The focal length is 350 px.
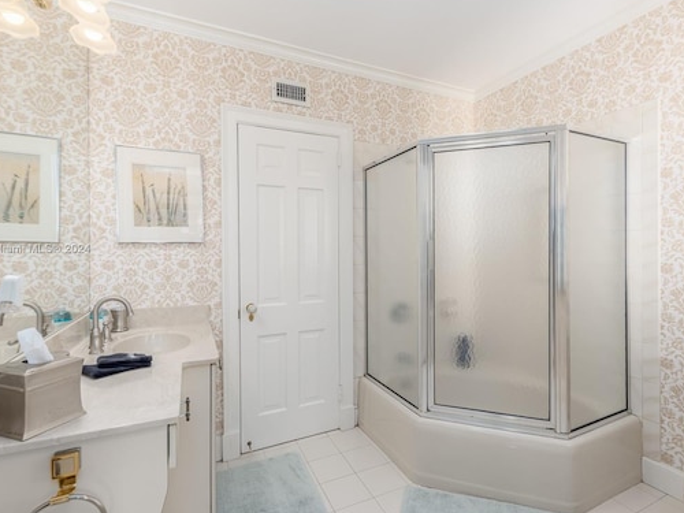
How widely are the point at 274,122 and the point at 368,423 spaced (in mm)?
2109

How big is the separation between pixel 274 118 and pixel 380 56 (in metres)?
0.86

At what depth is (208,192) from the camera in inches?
84.5

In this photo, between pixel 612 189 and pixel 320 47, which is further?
pixel 320 47

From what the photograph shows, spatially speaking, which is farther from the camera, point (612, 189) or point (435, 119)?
point (435, 119)

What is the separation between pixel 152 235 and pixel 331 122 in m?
1.36

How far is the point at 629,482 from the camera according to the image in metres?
1.82

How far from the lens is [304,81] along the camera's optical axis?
237cm

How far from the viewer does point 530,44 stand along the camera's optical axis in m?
2.22

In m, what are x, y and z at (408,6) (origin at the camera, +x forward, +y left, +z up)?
(1.87, -0.37, 1.36)

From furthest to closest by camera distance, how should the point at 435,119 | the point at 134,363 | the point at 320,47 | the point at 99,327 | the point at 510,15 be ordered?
the point at 435,119 → the point at 320,47 → the point at 510,15 → the point at 99,327 → the point at 134,363

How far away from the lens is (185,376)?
1455 mm

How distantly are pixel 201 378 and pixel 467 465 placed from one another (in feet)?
4.58

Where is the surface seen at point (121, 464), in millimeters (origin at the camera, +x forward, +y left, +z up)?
(964, 582, -549)

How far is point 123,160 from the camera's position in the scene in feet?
6.36

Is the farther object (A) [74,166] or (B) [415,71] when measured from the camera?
(B) [415,71]

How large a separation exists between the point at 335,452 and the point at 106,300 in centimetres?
159

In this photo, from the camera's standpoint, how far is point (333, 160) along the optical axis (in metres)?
2.45

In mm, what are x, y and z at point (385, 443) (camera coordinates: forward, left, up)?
(2220, -276, -1171)

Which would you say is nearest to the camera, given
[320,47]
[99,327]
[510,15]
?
[99,327]

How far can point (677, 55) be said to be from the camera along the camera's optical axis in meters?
1.69

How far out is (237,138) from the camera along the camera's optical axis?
7.18 ft

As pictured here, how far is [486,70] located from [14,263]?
292cm
